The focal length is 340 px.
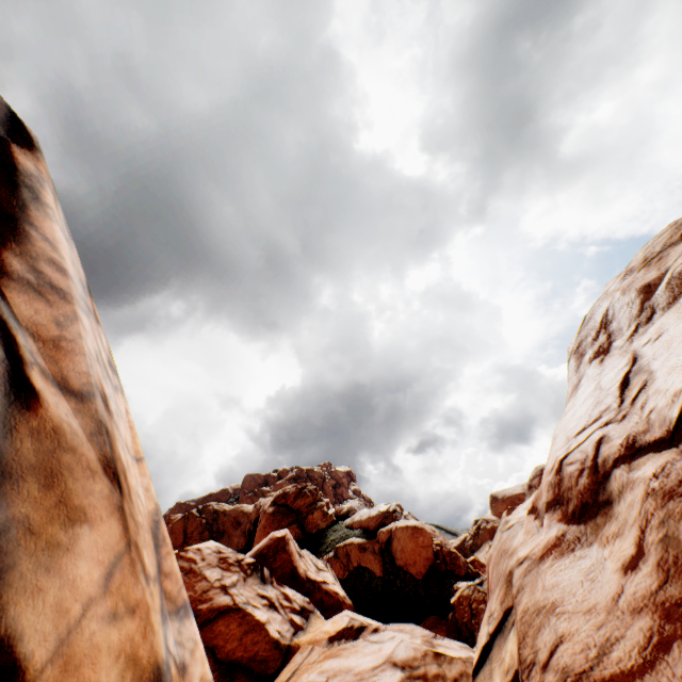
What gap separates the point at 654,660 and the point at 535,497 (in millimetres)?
5513

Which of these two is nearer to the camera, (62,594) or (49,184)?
(62,594)

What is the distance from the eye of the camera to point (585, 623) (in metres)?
4.74

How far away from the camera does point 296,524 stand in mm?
52500

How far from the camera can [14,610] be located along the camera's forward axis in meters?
2.18

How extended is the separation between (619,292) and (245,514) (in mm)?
70050

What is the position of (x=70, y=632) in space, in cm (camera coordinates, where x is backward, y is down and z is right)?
(-254, 218, -202)

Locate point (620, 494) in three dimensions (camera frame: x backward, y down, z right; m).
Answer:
(-5.82, 2.63, 4.78)

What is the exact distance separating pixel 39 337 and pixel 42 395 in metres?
0.90

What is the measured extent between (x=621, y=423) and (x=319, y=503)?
2101 inches

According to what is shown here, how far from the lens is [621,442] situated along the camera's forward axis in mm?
6305

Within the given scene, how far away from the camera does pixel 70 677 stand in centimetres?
242

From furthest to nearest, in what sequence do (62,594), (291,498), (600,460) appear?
(291,498)
(600,460)
(62,594)

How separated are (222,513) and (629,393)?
2947 inches

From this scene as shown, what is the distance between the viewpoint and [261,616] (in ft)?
44.9

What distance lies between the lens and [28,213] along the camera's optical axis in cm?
434

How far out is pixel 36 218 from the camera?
446 cm

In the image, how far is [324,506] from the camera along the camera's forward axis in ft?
174

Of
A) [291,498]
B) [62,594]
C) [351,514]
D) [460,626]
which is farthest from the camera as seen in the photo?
[291,498]

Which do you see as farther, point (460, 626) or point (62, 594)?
point (460, 626)

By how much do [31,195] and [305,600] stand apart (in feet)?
62.2

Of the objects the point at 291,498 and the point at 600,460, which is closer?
the point at 600,460

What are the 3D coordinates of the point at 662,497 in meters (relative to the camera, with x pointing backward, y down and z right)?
(-4.75, 2.17, 4.47)
